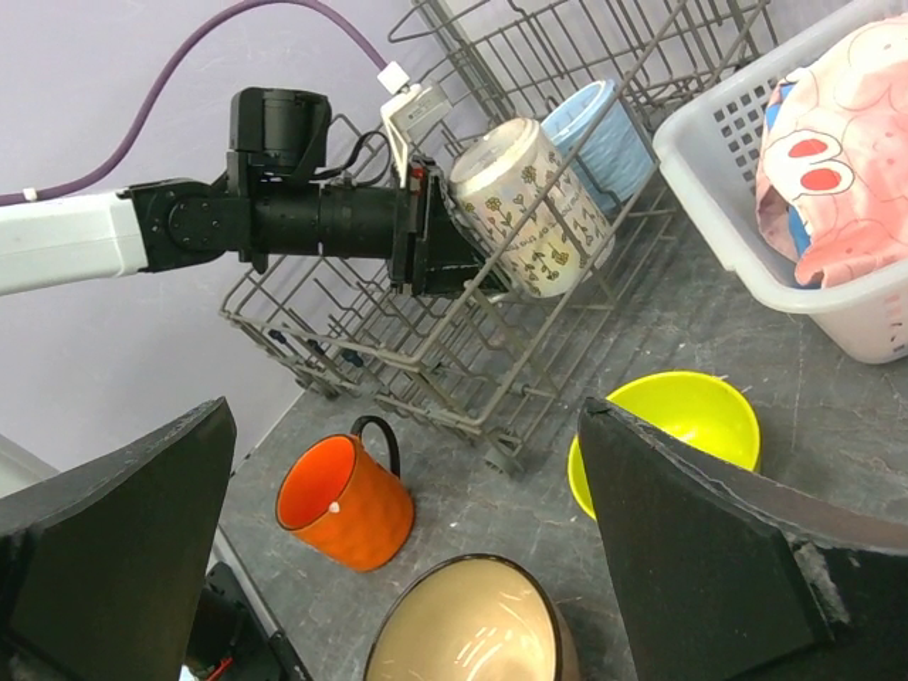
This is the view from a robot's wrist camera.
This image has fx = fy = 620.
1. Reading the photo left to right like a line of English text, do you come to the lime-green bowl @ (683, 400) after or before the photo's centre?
After.
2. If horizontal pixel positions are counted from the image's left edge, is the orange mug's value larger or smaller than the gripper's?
Smaller.
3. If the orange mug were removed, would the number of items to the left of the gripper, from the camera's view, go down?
Yes.
